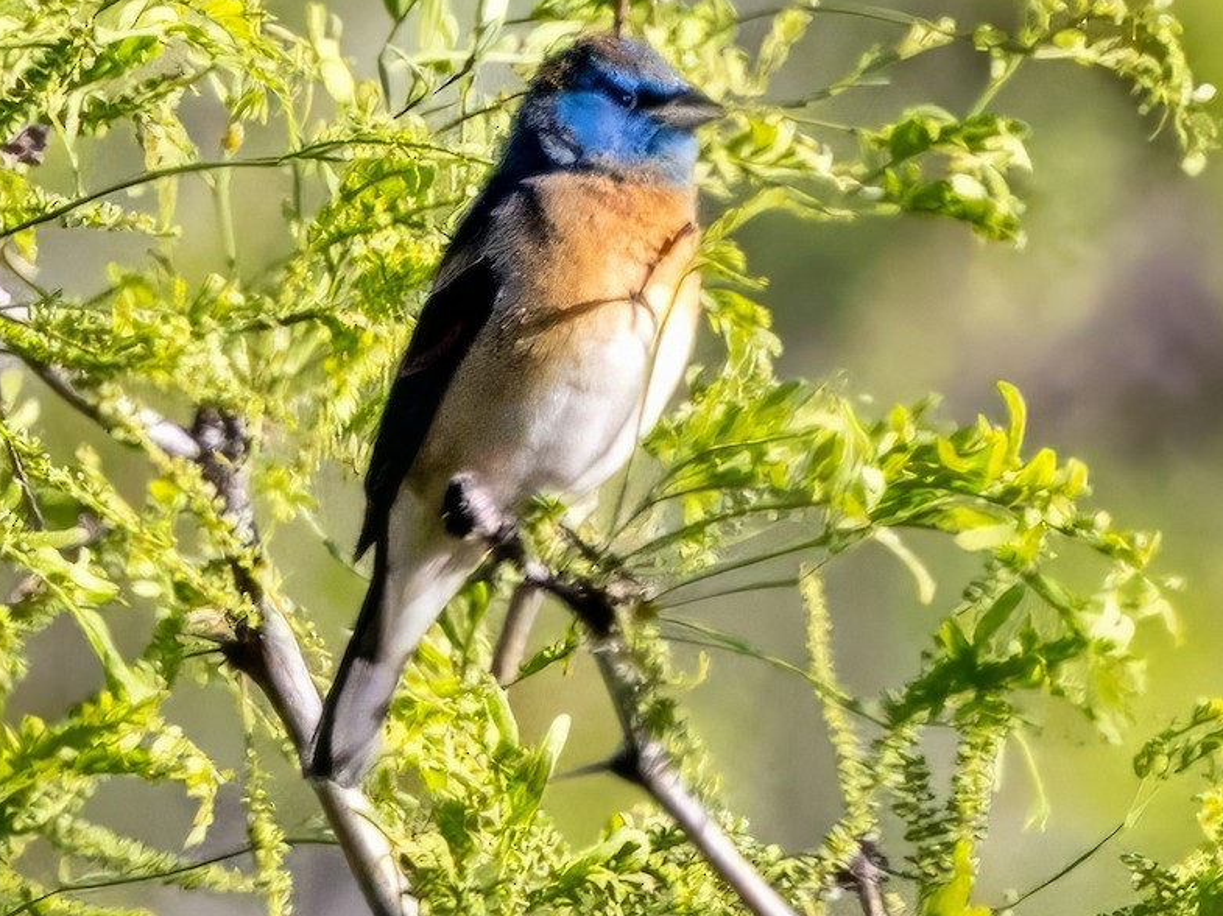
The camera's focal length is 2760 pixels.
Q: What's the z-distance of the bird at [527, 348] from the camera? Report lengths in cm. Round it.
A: 48 cm
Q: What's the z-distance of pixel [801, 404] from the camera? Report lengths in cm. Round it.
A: 34 cm
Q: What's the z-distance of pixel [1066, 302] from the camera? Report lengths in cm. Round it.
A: 59 cm
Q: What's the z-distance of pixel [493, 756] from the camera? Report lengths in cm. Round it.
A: 35 cm
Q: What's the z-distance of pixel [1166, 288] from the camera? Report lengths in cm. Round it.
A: 61 cm
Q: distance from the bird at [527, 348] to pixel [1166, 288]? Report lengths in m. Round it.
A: 0.18 m
